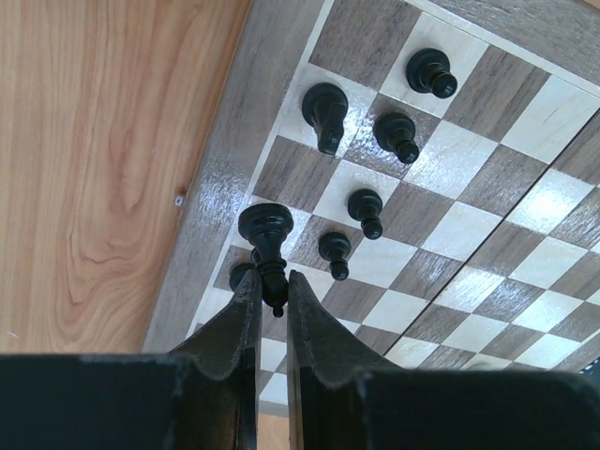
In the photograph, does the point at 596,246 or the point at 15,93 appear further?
the point at 596,246

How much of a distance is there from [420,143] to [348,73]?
44 mm

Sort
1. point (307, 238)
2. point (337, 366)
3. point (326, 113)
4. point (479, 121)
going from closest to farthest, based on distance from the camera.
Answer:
1. point (337, 366)
2. point (326, 113)
3. point (479, 121)
4. point (307, 238)

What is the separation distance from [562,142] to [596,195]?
0.130 ft

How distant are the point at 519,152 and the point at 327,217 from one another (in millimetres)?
88

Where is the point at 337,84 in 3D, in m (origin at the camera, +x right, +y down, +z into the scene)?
(0.014, -0.053, 0.155)

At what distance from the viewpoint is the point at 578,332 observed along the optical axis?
261mm

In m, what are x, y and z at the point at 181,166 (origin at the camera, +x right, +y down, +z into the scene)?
(-0.059, -0.029, 0.197)

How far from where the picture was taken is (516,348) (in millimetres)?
266

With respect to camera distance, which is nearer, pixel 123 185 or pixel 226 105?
pixel 226 105

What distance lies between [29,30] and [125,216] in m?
0.093

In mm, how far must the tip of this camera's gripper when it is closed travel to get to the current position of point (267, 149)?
54

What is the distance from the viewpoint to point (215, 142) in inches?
6.49

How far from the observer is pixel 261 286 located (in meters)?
0.123

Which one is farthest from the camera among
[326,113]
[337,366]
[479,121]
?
[479,121]

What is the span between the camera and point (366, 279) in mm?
217

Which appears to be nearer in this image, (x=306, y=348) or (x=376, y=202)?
(x=306, y=348)

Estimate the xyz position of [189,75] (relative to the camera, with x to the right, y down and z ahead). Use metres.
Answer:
(-0.047, -0.064, 0.172)

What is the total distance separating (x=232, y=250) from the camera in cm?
19.9

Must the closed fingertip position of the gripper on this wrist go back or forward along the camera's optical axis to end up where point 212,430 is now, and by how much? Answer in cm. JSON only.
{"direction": "back", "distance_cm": 11.5}

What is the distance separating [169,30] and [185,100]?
0.029 meters

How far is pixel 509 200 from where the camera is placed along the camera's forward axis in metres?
0.194

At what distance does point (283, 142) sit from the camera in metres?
0.168

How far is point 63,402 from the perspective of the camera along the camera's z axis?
3.1 cm

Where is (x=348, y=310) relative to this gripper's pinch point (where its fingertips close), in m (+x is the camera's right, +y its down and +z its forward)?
(0.036, 0.030, 0.082)

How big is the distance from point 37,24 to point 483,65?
0.174 metres

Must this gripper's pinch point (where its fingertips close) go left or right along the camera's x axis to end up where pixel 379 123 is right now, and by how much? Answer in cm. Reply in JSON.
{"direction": "right", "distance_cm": 4.0}
